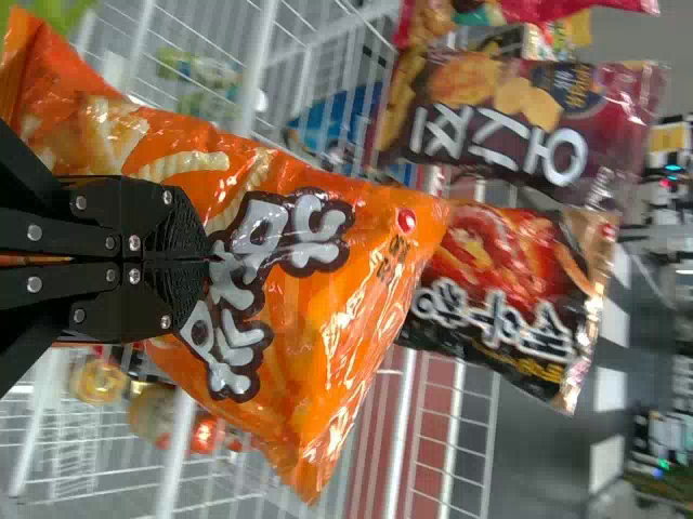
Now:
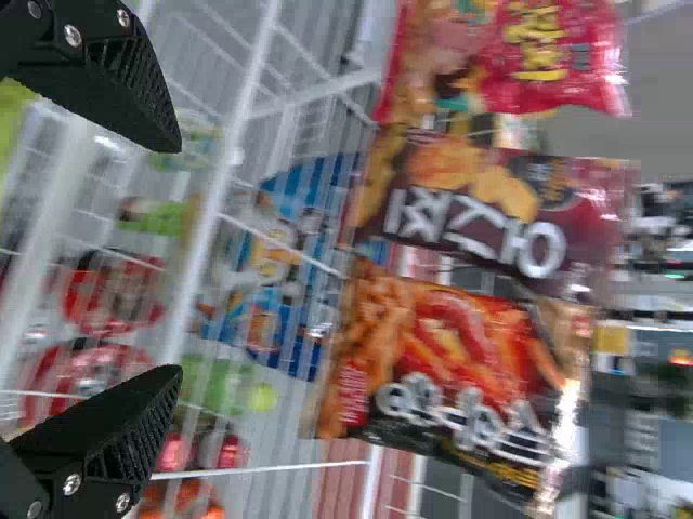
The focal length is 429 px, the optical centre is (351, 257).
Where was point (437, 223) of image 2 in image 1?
[460, 138]
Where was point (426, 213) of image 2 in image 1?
[448, 129]
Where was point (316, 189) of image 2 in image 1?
[340, 121]
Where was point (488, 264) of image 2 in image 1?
[511, 174]
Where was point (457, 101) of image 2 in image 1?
[474, 13]
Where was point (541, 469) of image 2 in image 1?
[565, 366]
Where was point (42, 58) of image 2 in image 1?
on the gripper
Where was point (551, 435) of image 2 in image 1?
[576, 334]
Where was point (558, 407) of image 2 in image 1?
[583, 307]
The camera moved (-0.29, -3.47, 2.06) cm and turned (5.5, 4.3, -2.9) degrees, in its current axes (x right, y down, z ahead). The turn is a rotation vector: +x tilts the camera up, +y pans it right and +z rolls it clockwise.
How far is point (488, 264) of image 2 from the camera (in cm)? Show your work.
Match in image 1: (511, 174)
Lens distortion: small
With the camera's turn undone = (511, 174) rotated by (-5.5, -4.3, 2.9) degrees = (476, 225)
Parallax in y = 225 - 264 = -39 px
Pixels from centre = 225 - 257 = -32 px
Depth = (focal length × move down - pixels from centre × move ahead) / parallax = (429 × (-3.47) - (-32) × 2.06) / (-39) = (-1488.63 - (-65.92)) / (-39) = -1422.71 / (-39) = 36.5 cm
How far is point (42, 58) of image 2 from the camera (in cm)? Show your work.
Match in image 1: it moves with the camera, so can't triangulate
Depth ≈ 9.4 cm
